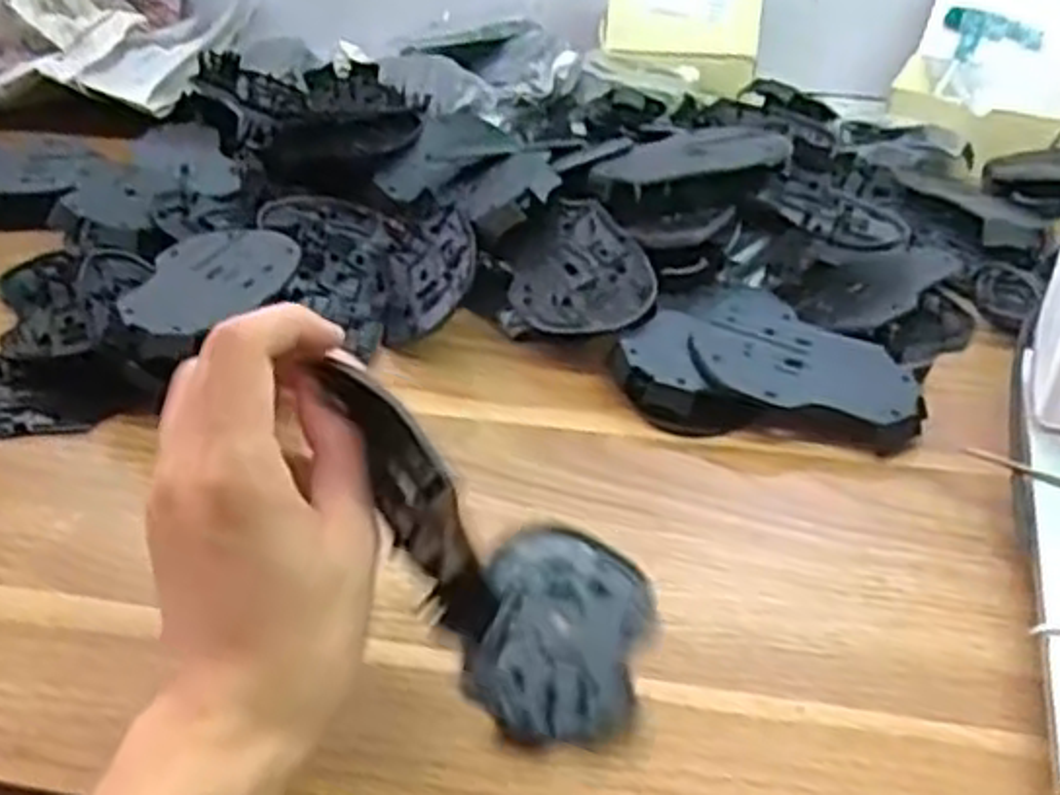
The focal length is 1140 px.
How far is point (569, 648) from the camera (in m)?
0.454
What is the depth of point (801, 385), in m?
0.572
